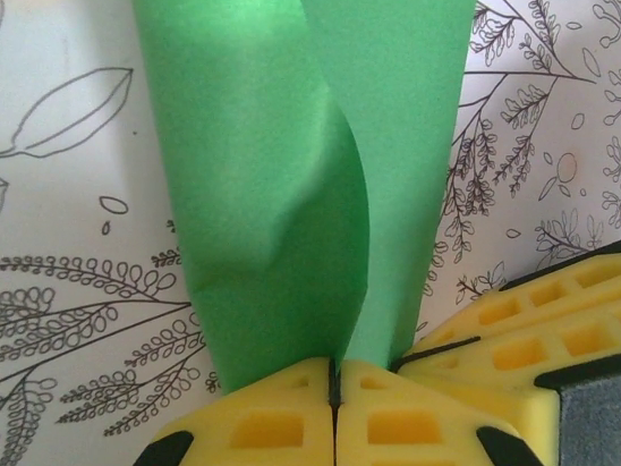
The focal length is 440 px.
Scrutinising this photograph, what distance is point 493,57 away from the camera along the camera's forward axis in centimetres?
10.6

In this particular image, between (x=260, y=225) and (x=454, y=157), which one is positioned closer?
(x=260, y=225)

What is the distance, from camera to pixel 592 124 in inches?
5.03

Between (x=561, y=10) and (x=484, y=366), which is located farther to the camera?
(x=561, y=10)

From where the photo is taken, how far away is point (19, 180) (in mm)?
67

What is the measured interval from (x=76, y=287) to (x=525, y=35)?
117 millimetres

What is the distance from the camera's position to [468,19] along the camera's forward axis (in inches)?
3.79

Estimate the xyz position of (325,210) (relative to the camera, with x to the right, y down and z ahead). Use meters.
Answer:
(0.003, -0.004, 0.083)

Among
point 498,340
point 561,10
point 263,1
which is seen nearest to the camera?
point 263,1

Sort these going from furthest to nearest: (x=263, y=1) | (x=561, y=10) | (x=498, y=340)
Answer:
1. (x=561, y=10)
2. (x=498, y=340)
3. (x=263, y=1)

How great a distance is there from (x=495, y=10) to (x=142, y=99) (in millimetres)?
85

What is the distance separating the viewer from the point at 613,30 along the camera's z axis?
12.6cm

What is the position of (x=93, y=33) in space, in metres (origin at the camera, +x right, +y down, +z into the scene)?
(-0.034, -0.031, 0.068)

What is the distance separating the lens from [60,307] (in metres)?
0.073

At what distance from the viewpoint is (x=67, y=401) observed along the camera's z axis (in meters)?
0.075

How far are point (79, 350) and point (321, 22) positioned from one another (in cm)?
7.1

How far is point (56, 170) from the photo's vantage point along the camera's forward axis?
2.72 inches

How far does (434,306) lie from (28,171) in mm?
89

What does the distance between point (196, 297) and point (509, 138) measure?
87 millimetres

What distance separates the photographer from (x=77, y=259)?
72mm

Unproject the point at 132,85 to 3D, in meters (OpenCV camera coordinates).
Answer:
(-0.029, -0.024, 0.072)

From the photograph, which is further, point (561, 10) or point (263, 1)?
point (561, 10)
